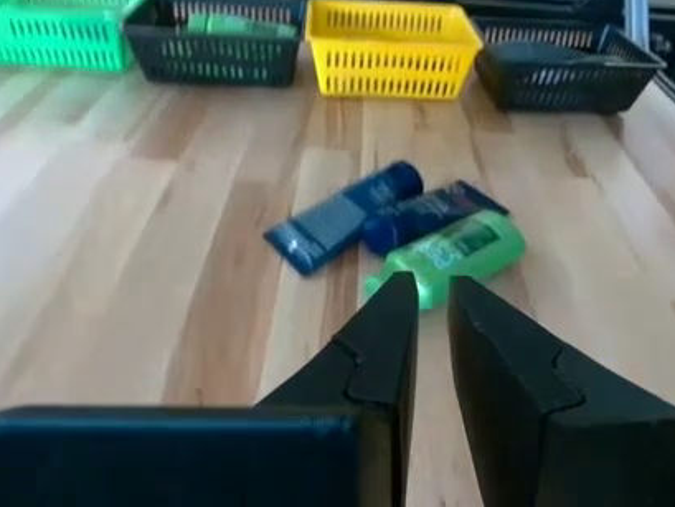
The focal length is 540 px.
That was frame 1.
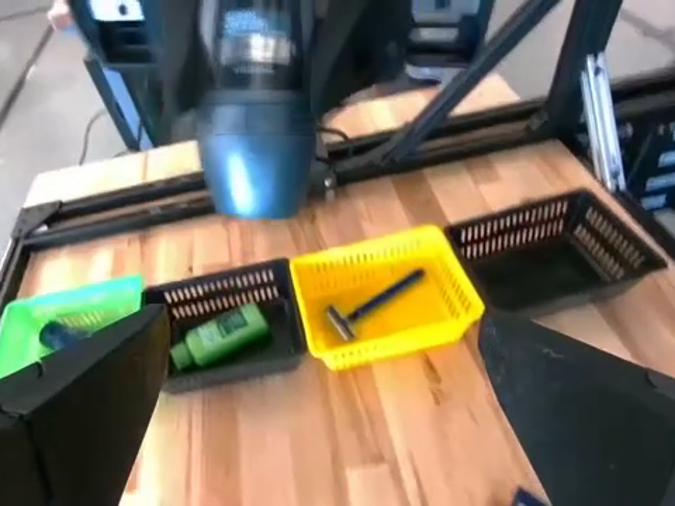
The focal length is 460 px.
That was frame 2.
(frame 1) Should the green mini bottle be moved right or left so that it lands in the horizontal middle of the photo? left
